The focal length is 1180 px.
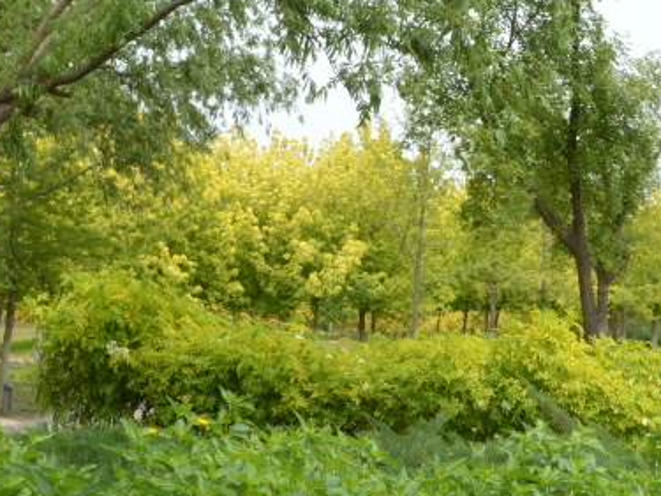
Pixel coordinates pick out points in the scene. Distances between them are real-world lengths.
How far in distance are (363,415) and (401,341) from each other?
100 centimetres

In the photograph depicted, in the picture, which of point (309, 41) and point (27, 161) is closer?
point (309, 41)

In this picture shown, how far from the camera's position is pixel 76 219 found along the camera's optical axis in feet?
61.5

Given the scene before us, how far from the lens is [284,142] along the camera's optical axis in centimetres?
2771

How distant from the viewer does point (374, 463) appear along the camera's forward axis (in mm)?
4705

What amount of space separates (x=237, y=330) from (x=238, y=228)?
1555cm

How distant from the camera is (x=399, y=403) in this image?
8.21 meters

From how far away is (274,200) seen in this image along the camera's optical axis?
26033 mm

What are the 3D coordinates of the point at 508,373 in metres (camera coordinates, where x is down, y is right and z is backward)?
(0.89, 1.27, -8.33)

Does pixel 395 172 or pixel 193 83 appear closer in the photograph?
pixel 193 83

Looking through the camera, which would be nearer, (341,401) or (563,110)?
(341,401)

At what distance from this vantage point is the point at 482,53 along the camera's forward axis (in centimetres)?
935

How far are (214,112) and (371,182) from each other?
42.2 ft

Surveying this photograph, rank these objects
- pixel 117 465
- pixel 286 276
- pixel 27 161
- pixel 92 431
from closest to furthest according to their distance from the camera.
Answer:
pixel 117 465
pixel 92 431
pixel 27 161
pixel 286 276

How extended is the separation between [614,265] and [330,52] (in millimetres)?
14136

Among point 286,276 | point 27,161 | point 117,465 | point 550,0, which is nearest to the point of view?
point 117,465

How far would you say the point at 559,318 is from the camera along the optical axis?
8712 millimetres

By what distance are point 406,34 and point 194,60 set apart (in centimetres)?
371

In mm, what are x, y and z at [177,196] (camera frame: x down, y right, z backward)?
(-724, -2115, -16819)

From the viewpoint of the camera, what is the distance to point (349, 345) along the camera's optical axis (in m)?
9.40

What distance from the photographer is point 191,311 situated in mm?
9225

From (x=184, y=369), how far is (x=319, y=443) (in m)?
3.85

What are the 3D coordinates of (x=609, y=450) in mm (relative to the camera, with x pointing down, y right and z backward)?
(958, 1318, -5508)
